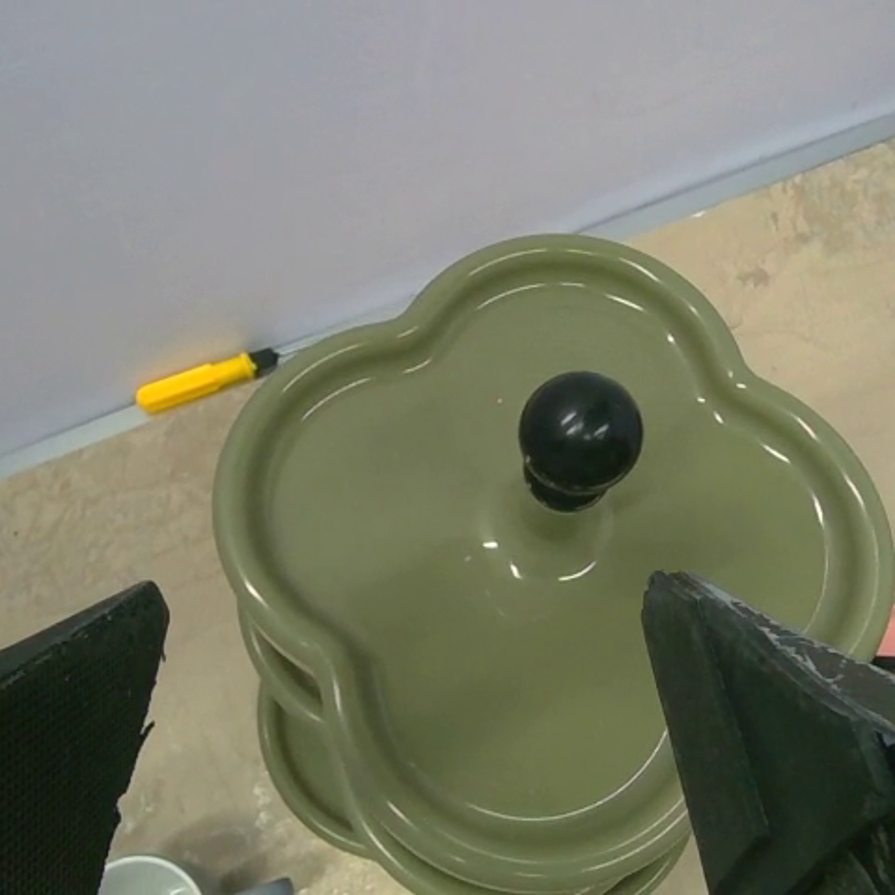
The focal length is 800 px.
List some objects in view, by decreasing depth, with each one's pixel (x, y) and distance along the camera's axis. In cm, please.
yellow black tool: [161, 396]; 54.7 cm
olive green tray: [301, 769]; 44.0 cm
olive green tray: [472, 651]; 23.5 cm
black ball: [580, 433]; 18.6 cm

